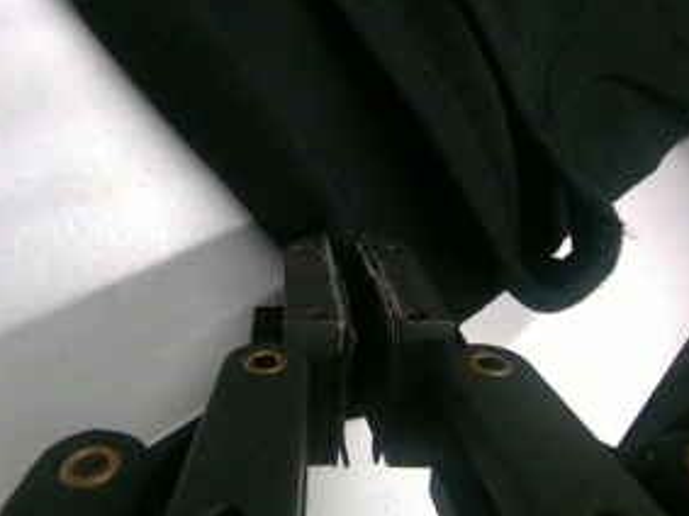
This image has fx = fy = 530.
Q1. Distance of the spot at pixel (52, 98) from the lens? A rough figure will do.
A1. 10cm

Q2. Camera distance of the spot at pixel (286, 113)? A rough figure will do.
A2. 10cm

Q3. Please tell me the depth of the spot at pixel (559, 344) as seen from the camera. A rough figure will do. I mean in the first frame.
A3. 18cm

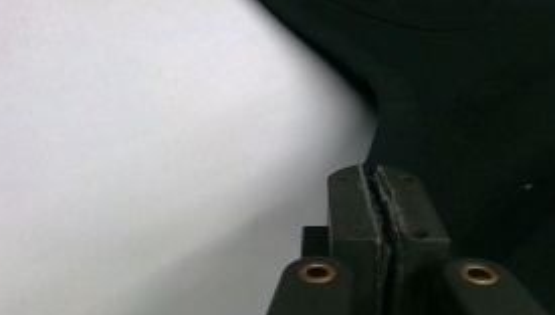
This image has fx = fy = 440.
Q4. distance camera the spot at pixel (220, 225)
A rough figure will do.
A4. 17cm

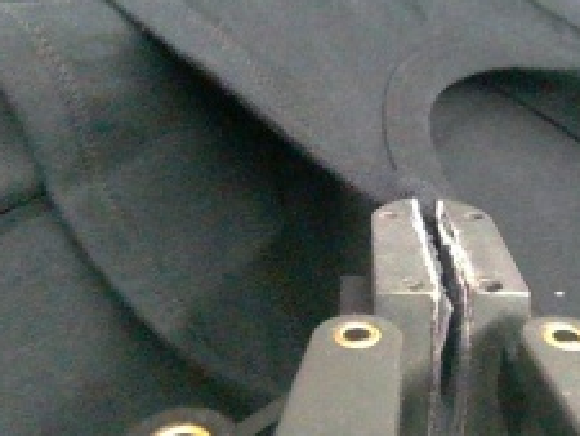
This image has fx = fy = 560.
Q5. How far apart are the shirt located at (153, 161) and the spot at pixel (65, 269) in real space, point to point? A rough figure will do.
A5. 4cm

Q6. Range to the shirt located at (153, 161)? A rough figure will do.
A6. 17cm

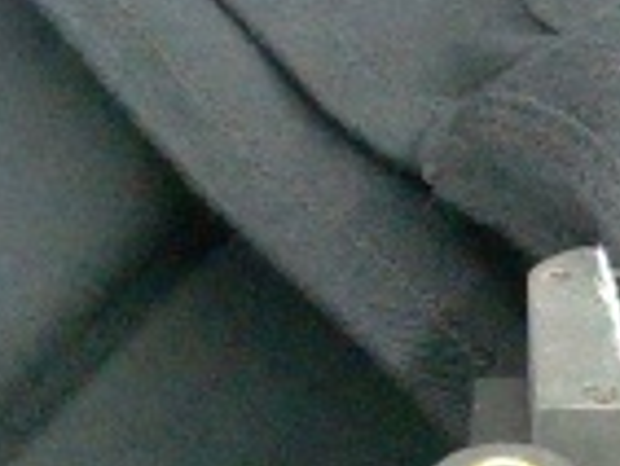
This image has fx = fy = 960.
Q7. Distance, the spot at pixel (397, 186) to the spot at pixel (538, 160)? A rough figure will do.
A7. 3cm

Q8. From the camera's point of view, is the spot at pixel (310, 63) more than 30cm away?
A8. no

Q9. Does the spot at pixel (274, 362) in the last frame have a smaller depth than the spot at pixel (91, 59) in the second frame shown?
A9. yes

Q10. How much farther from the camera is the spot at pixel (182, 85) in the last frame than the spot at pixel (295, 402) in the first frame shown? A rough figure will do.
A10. 10cm

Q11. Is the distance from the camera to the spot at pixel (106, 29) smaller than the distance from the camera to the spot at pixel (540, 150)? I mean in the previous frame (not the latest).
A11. yes

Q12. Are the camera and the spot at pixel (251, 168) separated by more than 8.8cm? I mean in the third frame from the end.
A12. yes

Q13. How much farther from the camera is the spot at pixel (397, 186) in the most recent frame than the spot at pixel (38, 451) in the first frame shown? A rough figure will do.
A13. 7cm

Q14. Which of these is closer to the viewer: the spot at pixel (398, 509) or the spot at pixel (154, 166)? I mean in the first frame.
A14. the spot at pixel (154, 166)

